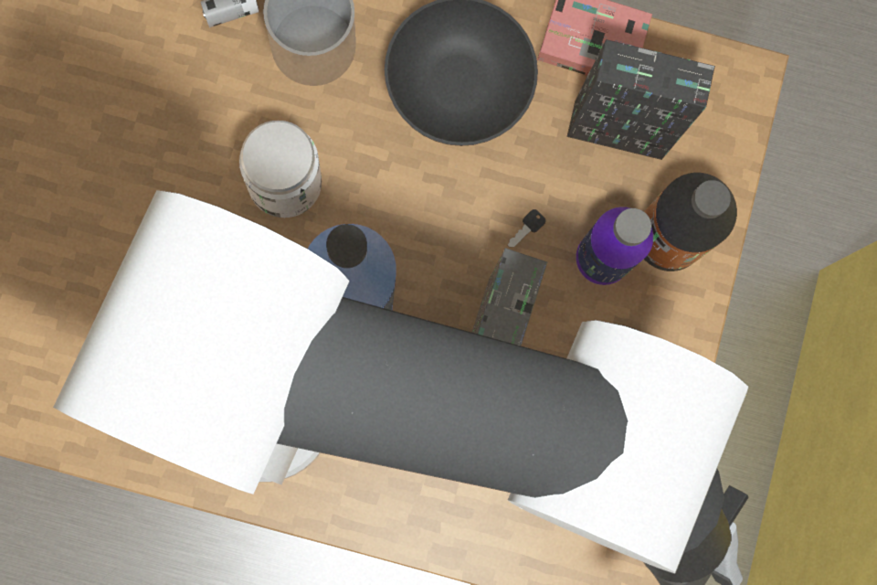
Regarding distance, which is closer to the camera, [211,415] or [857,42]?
[211,415]

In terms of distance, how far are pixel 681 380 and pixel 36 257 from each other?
791 millimetres

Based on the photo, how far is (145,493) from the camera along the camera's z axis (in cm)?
129.1

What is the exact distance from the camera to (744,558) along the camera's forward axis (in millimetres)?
2161

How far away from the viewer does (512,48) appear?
4.420 ft

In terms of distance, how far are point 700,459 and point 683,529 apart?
1.46 inches

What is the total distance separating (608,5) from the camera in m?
1.352

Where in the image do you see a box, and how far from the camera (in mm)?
(588, 31), 1347 mm

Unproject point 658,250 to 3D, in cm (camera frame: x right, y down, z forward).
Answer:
(20.0, -3.8, 128.6)

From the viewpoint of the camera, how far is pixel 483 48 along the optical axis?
1360 millimetres

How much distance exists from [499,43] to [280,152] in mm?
257

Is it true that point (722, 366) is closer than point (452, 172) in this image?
No

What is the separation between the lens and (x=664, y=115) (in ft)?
4.015

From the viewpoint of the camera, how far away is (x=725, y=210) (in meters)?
1.204

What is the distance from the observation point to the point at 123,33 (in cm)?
135.3

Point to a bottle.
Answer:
[690, 220]

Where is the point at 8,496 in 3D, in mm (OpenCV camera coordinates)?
(-647, 308, 2124)

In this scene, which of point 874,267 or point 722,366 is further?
point 722,366

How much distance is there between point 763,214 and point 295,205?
1.157 metres
